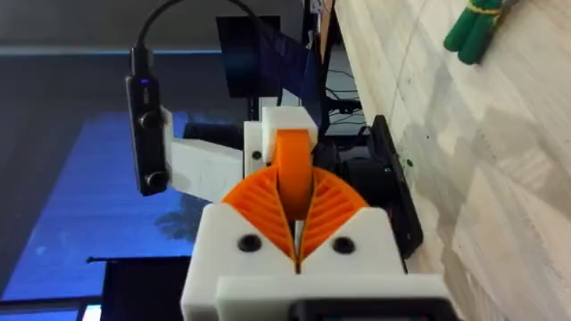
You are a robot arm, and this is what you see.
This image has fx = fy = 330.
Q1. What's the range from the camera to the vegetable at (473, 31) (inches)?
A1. The vegetable at (473, 31) sits about 9.8 in away.

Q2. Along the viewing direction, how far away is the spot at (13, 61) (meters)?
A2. About 2.976 m.

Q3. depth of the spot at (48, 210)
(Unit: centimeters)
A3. The camera is 236.1 cm from the spot at (48, 210).

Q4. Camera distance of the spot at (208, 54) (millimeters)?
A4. Around 3172 mm.

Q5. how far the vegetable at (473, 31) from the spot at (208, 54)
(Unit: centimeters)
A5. My estimate is 319.2 cm.

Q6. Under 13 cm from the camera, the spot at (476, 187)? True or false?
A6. false

